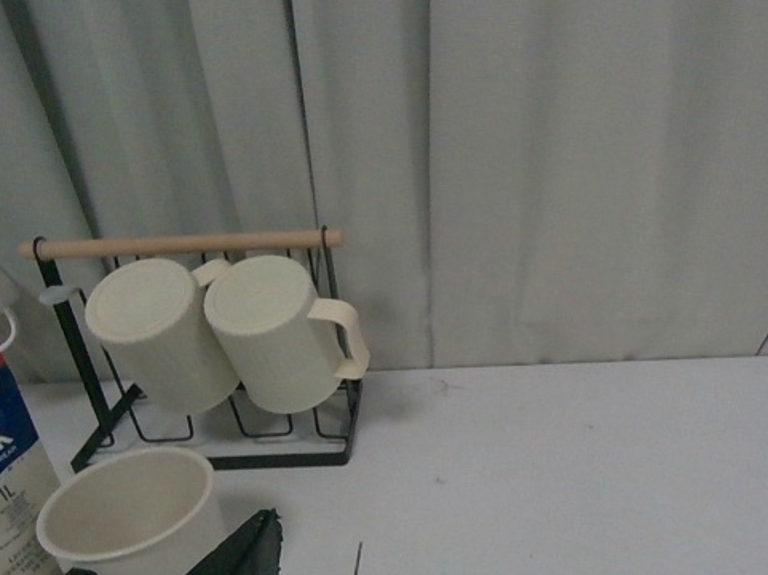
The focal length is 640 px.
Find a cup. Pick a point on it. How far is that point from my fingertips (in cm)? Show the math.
Where the fingertips would meet: pixel (512, 513), depth ≈ 10.0 cm
Cup: pixel (275, 329), depth ≈ 41.7 cm
Ahead = object depth - fingertip depth = 41.7 - 10.0 = 31.7 cm
Right of the fingertips ≈ -13.0 cm
Down from the fingertips ≈ -4.9 cm
Total distance = sqrt(ahead^2 + right^2 + down^2) = sqrt(31.7^2 + (-13.0)^2 + (-4.9)^2) = 34.6 cm
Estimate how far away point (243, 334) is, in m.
0.42
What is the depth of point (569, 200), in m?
0.54
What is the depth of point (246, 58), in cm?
46.1
